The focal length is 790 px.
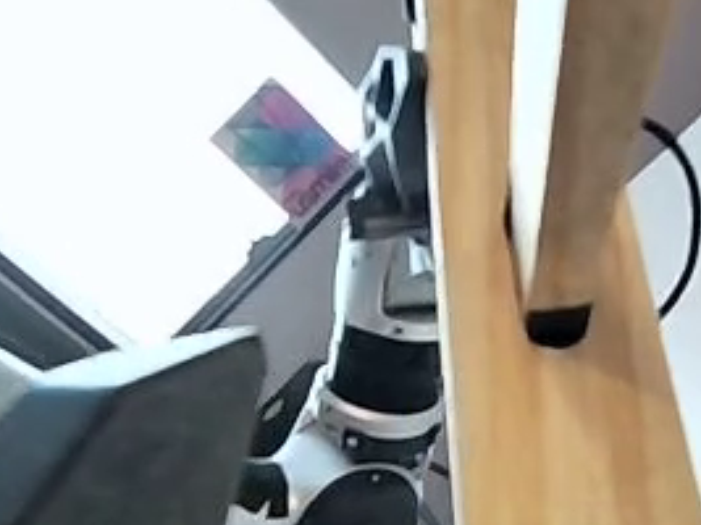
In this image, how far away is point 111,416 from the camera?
72 mm

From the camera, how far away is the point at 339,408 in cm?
42.4

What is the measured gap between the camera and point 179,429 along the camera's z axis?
0.267 feet

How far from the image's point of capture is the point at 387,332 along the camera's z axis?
39.7 cm

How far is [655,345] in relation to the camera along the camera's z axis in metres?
0.117

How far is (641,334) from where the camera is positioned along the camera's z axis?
11.8cm

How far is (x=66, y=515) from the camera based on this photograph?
64 mm

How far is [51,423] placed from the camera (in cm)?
7.1
